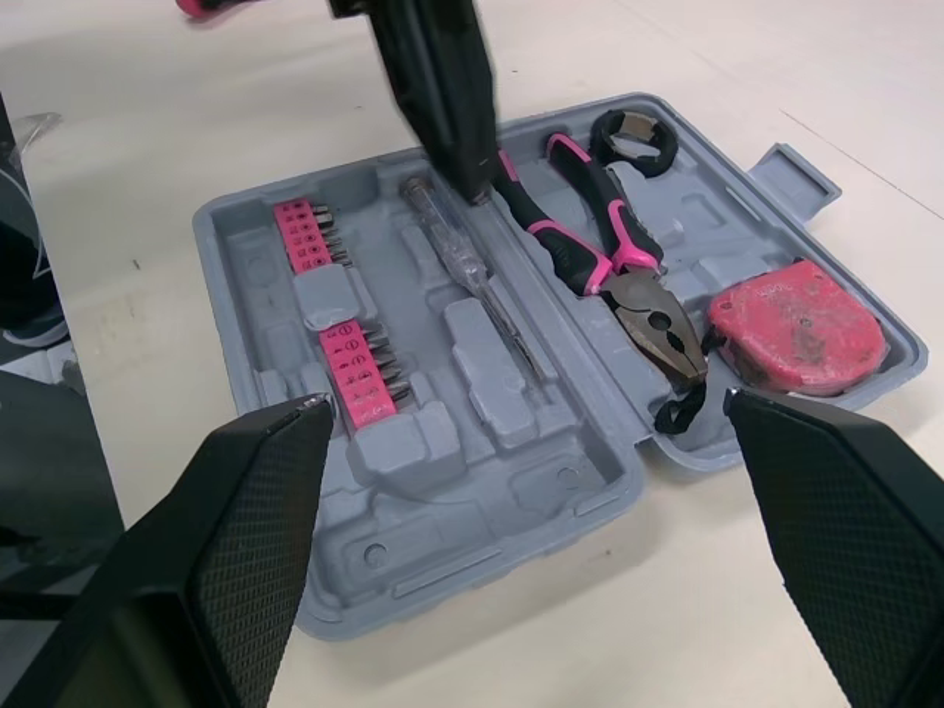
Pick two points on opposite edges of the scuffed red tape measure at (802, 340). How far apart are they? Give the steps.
Real size ≈ 5.6 cm
Edges: (744, 282), (849, 387)
Size in the image = √((849 - 744)² + (387 - 282)²) = 148 px
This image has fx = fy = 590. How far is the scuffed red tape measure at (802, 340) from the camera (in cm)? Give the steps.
Distance from the camera = focal length · real size / size in the image = 590 · 5.6 / 148 = 22.3 cm
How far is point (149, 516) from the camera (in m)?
0.06
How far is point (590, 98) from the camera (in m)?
0.34
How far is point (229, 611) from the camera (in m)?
0.06
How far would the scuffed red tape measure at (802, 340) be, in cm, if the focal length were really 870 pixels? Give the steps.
Distance from the camera = focal length · real size / size in the image = 870 · 5.6 / 148 = 32.9 cm
